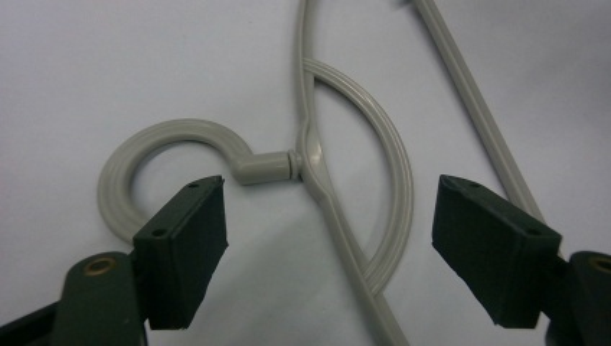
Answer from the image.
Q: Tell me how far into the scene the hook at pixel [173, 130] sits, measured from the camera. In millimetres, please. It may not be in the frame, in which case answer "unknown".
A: Roughly 152 millimeters.
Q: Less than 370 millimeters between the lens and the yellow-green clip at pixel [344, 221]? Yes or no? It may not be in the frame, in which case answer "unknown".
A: unknown
